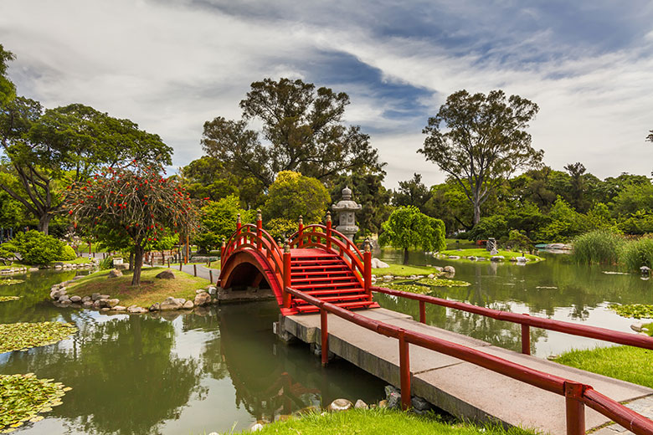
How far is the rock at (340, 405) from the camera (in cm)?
493.8
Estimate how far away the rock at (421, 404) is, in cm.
427.0
